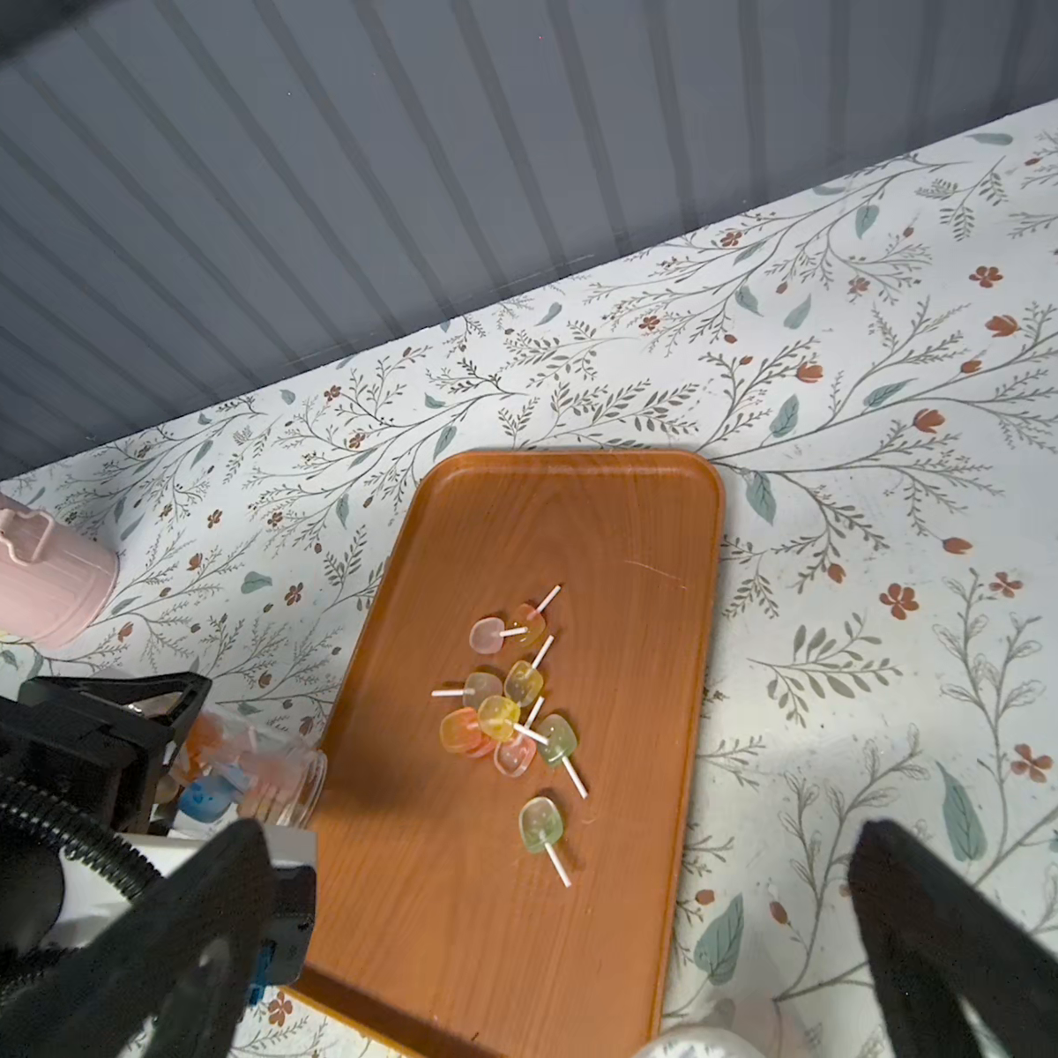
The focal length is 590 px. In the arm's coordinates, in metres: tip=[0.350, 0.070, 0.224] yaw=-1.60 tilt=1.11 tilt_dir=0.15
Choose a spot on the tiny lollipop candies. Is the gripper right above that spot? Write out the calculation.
Tiny lollipop candies: pixel (510, 713)
Spot straight below the gripper: (731, 928)
Offset right in the image ≈ -0.106 m
Offset up in the image ≈ 0.094 m
Image right, in the arm's axes = (cos(yaw), sin(yaw)) = (cos(-1.60), sin(-1.60)) = (-0.029, -1.000)
Image up, in the arm's axes = (-sin(yaw), cos(yaw)) = (1.000, -0.029)
Move = offset right × image right + offset up × image up = -0.106 × (-0.029, -1.000) + 0.094 × (1.000, -0.029) = (0.097, 0.103) m
Goal = tip + move = (0.350, 0.070) + (0.097, 0.103) = (0.447, 0.173) m
Length of the move = √(0.097² + 0.103²) = 0.141 m
Lined up (within 0.02 m)? 0.141 ≥ 0.02, so no
